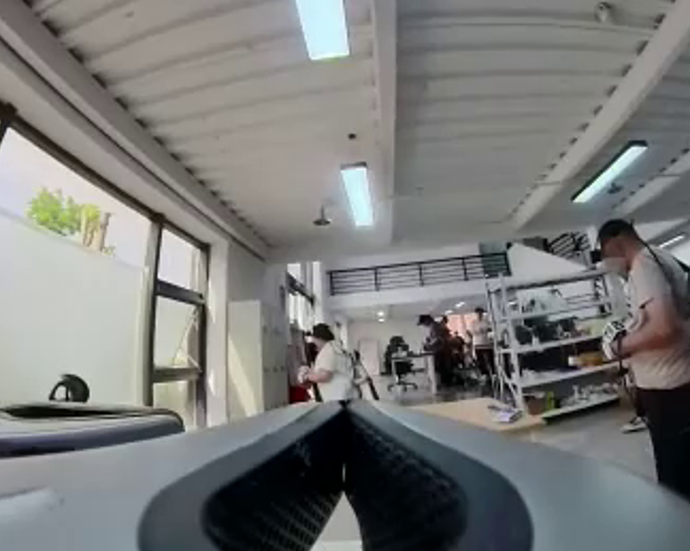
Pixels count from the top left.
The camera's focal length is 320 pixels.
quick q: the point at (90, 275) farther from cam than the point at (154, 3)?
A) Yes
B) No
A) Yes
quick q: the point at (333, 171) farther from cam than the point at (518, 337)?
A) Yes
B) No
B) No
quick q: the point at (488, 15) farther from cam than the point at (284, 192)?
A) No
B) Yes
A) No
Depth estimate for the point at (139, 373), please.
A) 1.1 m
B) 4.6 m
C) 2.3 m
C) 2.3 m
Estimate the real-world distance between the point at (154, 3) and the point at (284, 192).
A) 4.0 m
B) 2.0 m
B) 2.0 m
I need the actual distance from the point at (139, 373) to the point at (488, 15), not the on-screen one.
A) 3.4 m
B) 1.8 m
A) 3.4 m
